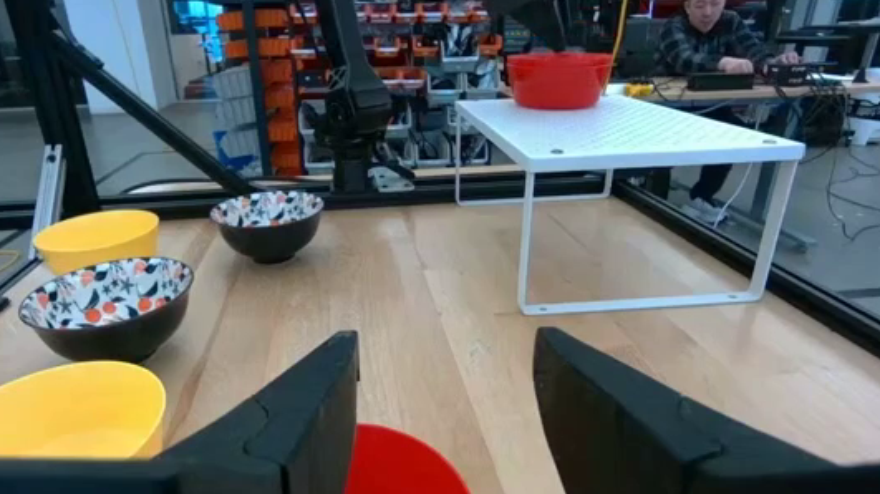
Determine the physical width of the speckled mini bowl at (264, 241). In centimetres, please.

around 9.8 centimetres

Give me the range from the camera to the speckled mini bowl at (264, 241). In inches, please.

around 21.4 inches

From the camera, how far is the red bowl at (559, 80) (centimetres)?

around 60.7 centimetres

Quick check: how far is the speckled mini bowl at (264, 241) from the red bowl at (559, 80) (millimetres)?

around 372 millimetres

